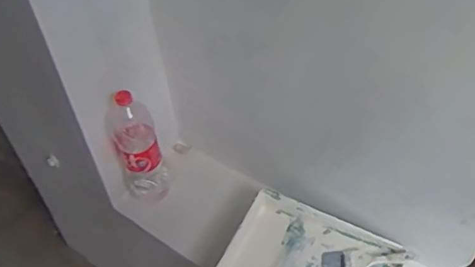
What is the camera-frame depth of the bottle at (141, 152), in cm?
107.1
